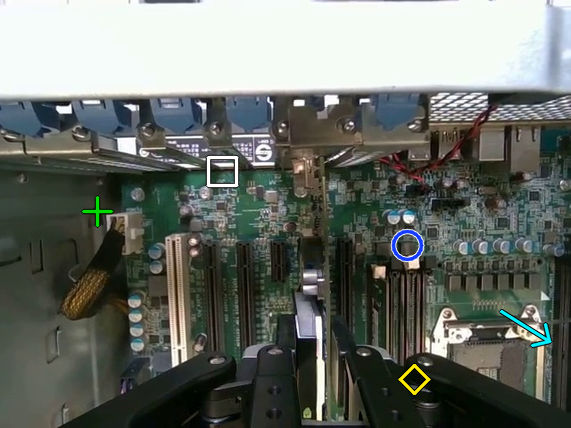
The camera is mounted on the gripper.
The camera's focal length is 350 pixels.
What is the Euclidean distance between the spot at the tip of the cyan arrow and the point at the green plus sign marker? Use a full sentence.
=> The real-world distance between the spot at the tip of the cyan arrow and the point at the green plus sign marker is approximately 29.7cm.
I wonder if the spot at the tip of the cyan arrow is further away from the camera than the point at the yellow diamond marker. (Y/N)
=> Y
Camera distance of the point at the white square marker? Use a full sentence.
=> From the lens, the point at the white square marker is about 21.5cm away.
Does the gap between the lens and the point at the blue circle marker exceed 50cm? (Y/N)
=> N
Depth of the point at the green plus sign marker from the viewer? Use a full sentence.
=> The camera's distance to the point at the green plus sign marker comes out to 20.1cm.
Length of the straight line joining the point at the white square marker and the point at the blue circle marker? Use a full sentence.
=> The Euclidean distance from the point at the white square marker to the point at the blue circle marker measures 12.3cm.
